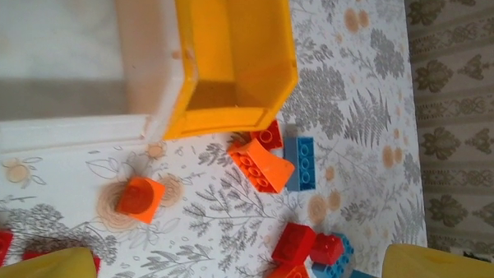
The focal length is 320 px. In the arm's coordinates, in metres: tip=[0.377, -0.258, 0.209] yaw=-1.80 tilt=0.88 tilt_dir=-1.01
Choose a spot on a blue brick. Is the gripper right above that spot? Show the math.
Blue brick: pixel (301, 162)
Going straight down, the gripper lands at: (74, 215)
Offset right in the image ≈ 0.235 m
Offset up in the image ≈ 0.045 m
Image right, in the arm's axes = (cos(yaw), sin(yaw)) = (cos(-1.80), sin(-1.80)) = (-0.227, -0.974)
Image up, in the arm's axes = (-sin(yaw), cos(yaw)) = (0.974, -0.227)
Move = offset right × image right + offset up × image up = 0.235 × (-0.227, -0.974) + 0.045 × (0.974, -0.227) = (-0.010, -0.239) m
Target = tip + move = (0.377, -0.258) + (-0.010, -0.239) = (0.367, -0.497) m
Distance to move = √((-0.010)² + (-0.239)²) = 0.239 m
Lined up (within 0.02 m)? 0.239 ≥ 0.02, so no
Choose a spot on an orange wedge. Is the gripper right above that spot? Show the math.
Orange wedge: pixel (261, 165)
Going straight down, the gripper lands at: (74, 215)
Offset right in the image ≈ 0.163 m
Offset up in the image ≈ 0.039 m
Image right, in the arm's axes = (cos(yaw), sin(yaw)) = (cos(-1.80), sin(-1.80)) = (-0.227, -0.974)
Image up, in the arm's axes = (-sin(yaw), cos(yaw)) = (0.974, -0.227)
Move = offset right × image right + offset up × image up = 0.163 × (-0.227, -0.974) + 0.039 × (0.974, -0.227) = (0.001, -0.168) m
Target = tip + move = (0.377, -0.258) + (0.001, -0.168) = (0.378, -0.426) m
Distance to move = √(0.001² + (-0.168)²) = 0.168 m
Lined up (within 0.02 m)? 0.168 ≥ 0.02, so no
